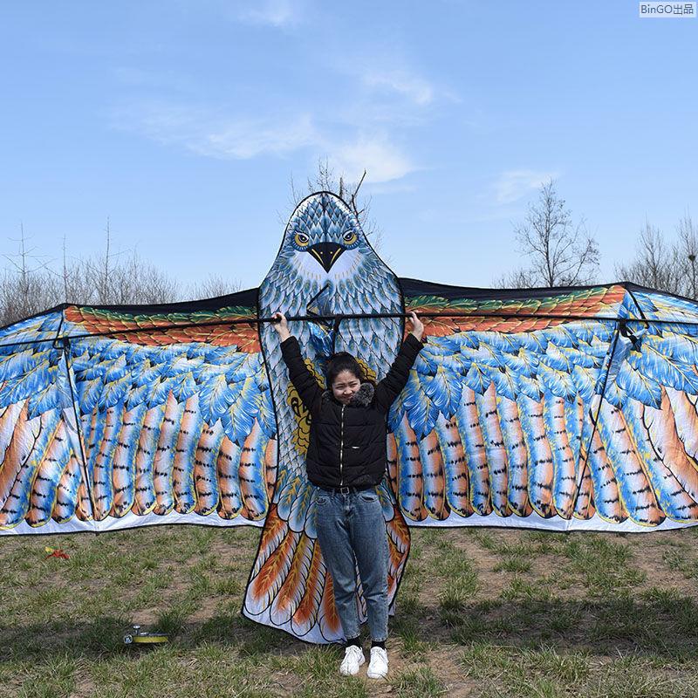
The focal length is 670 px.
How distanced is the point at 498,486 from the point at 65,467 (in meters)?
2.68

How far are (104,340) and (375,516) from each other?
2047 mm

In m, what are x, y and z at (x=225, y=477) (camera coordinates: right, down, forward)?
(-0.77, 0.80, 4.14)

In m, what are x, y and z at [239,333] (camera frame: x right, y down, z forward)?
(-0.69, -0.10, 4.23)

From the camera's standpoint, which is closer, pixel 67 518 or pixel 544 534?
pixel 67 518

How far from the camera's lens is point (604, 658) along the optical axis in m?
3.93

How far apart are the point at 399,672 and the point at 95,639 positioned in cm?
210

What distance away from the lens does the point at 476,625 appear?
450 cm

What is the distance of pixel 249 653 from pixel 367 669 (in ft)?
2.69

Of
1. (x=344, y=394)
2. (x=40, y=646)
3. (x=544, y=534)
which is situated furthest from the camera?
(x=544, y=534)

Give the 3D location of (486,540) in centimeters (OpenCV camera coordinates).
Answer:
(132, 184, 640)

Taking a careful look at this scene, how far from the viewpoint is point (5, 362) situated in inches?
168

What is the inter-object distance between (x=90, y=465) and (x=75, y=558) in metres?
2.67

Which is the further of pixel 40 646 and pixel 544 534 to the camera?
pixel 544 534

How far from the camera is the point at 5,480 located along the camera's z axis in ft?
13.6

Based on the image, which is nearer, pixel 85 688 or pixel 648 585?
pixel 85 688

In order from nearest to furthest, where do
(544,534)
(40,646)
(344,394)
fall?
(344,394)
(40,646)
(544,534)

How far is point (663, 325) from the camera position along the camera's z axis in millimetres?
3971

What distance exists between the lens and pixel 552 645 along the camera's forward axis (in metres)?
4.12

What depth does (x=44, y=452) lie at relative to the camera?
418cm

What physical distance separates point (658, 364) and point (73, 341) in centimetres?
359

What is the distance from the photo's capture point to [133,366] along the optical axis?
4230 millimetres

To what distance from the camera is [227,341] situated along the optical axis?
423cm
